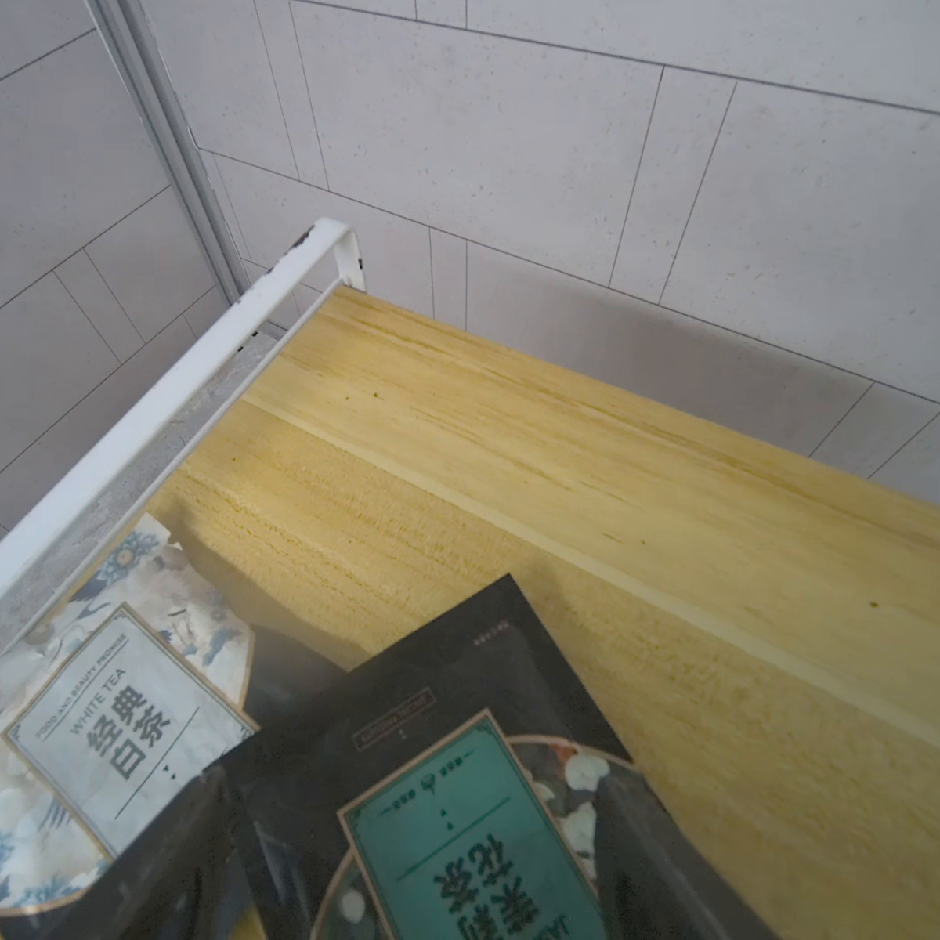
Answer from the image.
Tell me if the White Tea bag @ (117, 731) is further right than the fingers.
No.
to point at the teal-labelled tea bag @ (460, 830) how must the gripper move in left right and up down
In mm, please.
right 10, then down 12
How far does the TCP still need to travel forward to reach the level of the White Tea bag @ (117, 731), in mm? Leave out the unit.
24
